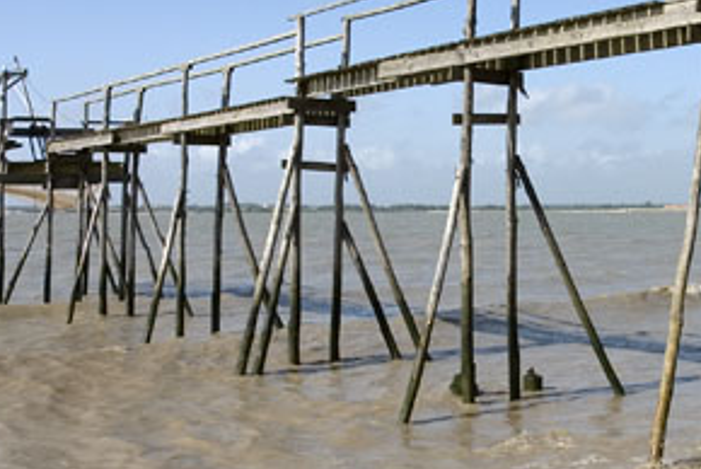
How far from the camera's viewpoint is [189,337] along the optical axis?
21479mm

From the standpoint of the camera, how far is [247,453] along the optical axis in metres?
11.1

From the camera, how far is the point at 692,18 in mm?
8623

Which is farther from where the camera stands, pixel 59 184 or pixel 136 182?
pixel 59 184

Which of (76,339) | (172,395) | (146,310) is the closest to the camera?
(172,395)

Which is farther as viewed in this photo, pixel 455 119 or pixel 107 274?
pixel 107 274

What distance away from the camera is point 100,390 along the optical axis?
15.4 meters

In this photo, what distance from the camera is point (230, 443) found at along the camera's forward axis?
11.7 metres

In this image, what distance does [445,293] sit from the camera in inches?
1249

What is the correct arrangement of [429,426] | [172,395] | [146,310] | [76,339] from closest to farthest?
1. [429,426]
2. [172,395]
3. [76,339]
4. [146,310]

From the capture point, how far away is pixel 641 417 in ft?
38.7

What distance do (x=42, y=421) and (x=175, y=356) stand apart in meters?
5.25

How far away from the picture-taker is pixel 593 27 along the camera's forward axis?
33.6ft

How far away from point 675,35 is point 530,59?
6.58 feet

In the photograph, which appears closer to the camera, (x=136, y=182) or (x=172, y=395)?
(x=172, y=395)

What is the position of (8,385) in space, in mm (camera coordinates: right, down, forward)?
(-4722, 2113, 15898)

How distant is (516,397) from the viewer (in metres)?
13.1

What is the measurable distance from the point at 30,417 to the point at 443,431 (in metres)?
5.28

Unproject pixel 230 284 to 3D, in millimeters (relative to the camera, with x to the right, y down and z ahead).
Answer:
(-4019, 1699, 38071)

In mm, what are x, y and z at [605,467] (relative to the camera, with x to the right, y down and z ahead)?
(2243, 2057, 9397)

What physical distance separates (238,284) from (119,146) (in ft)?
49.1

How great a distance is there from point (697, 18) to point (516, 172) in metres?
3.94

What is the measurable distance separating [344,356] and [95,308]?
12.1m
